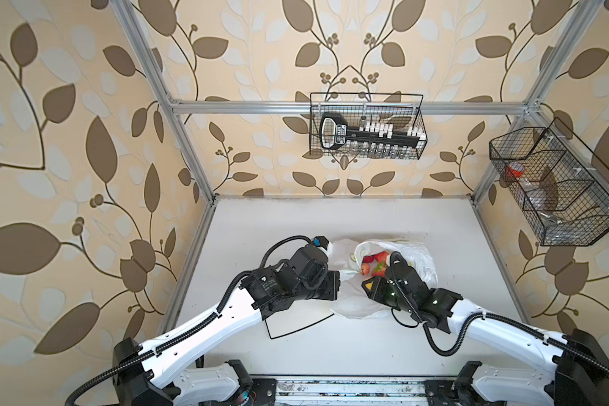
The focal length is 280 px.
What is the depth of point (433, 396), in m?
0.743
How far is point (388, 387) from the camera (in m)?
0.767
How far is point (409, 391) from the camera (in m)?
0.764
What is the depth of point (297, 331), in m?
0.853
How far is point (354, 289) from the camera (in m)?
0.928
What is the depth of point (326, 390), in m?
0.764
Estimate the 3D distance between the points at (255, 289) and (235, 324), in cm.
6.7
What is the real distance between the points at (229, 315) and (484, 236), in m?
1.014
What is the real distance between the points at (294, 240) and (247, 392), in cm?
37.5
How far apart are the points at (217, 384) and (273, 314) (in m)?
0.210
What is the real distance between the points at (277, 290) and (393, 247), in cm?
37.3
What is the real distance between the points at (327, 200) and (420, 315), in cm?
74.0
